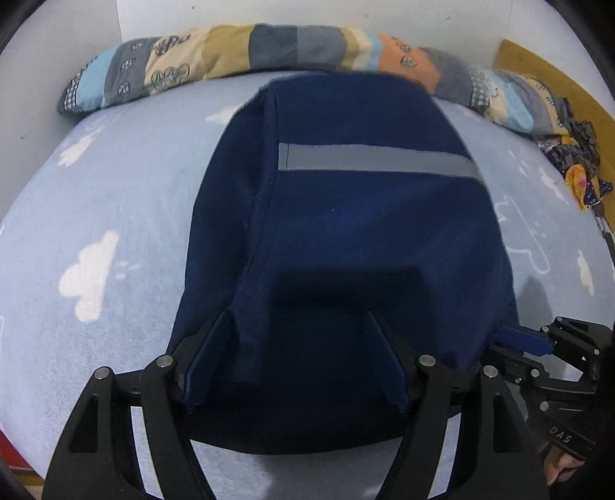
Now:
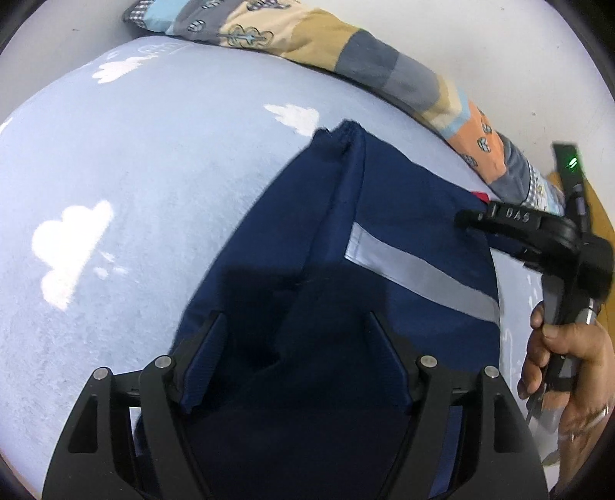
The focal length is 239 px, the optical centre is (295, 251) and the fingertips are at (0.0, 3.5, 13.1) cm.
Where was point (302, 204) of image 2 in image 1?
[242, 153]
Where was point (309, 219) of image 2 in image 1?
[250, 160]
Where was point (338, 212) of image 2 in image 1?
[267, 146]
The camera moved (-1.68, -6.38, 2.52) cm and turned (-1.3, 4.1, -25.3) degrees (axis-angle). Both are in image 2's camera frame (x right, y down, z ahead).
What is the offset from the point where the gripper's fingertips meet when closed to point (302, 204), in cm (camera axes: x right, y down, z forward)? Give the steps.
In image 1: (242, 153)
Lens distortion: too large to triangulate
Depth: about 14.9 cm
Right of the camera = (x - centre x) * depth / focal length = (302 - 295) * 14.9 / 239 = 0.4 cm
Down from the camera = (y - centre y) * depth / focal length = (204 - 251) * 14.9 / 239 = -2.9 cm
Offset = (right, down, depth) - fingertips = (0.4, -2.9, 14.9) - (0.0, 3.5, 13.1) = (0.4, -6.4, 1.8) cm
Between the fingers? no
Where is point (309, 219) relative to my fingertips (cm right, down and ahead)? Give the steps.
In image 1: (250, 160)
Lens distortion: too large to triangulate
Depth: about 14.4 cm
Right of the camera = (x - centre x) * depth / focal length = (309 - 295) * 14.4 / 239 = 0.8 cm
Down from the camera = (y - centre y) * depth / focal length = (219 - 251) * 14.4 / 239 = -1.9 cm
Offset = (right, down, depth) - fingertips = (0.8, -1.9, 14.4) - (0.0, 3.5, 13.1) = (0.8, -5.4, 1.3) cm
Between the fingers? no
